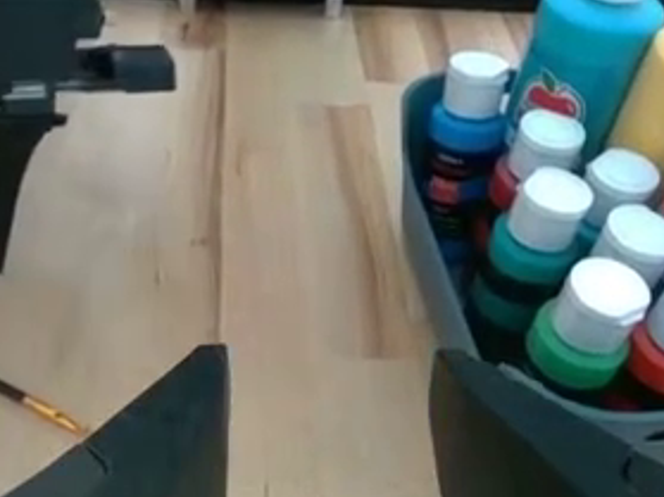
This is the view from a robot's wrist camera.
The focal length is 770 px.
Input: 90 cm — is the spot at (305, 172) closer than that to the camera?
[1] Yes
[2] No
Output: [1] Yes
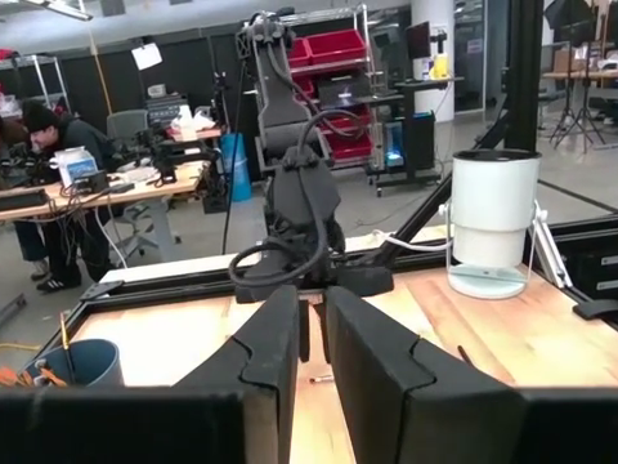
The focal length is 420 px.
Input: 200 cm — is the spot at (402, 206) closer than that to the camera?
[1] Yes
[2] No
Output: [2] No
